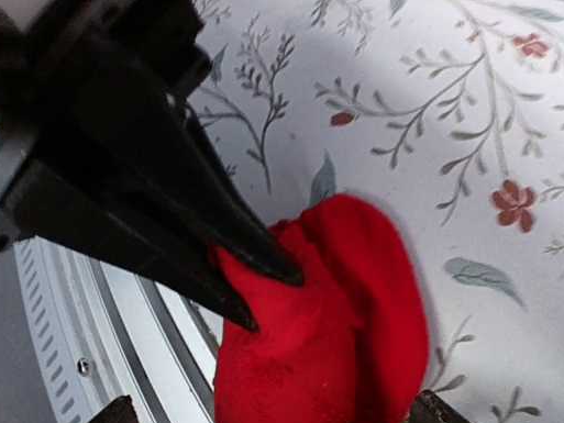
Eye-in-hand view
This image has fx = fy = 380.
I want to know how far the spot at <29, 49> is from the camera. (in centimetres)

7.4 centimetres

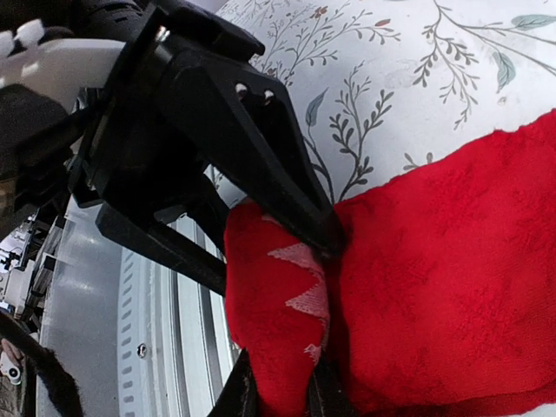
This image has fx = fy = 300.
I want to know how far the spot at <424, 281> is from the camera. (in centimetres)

7.8 centimetres

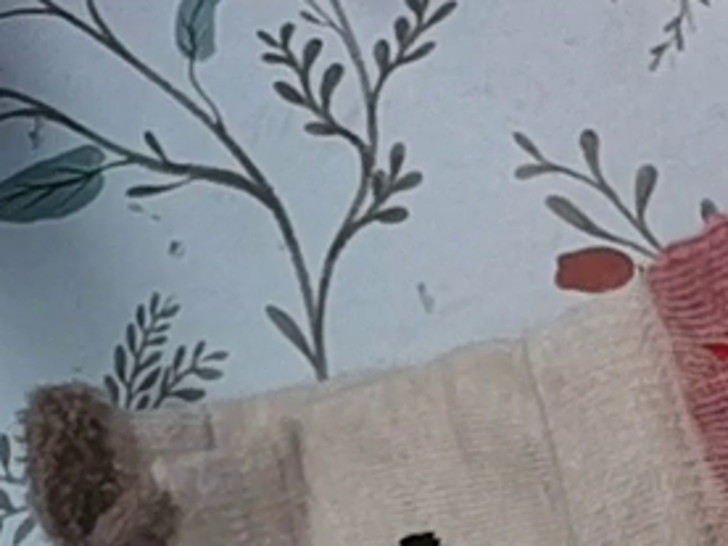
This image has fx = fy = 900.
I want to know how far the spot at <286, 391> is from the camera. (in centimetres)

11.5 centimetres

